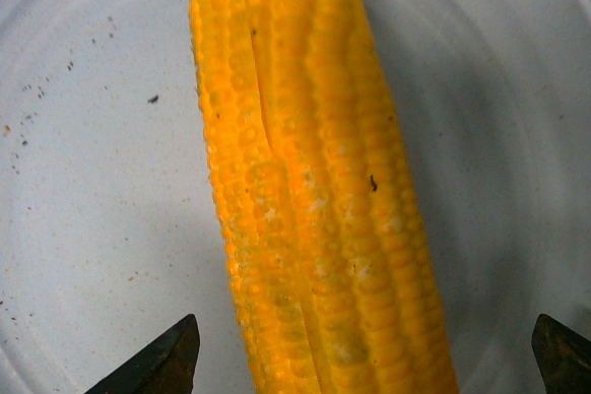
Find the left/right offset of the corn located at column 315, row 219 relative to the tips of the gripper. Reply in plain English. -> About 1.0 centimetres left, I think.
According to the camera on the gripper, do we move up or down to point at the corn located at column 315, row 219? Reply in plain English. -> Camera frame says up.
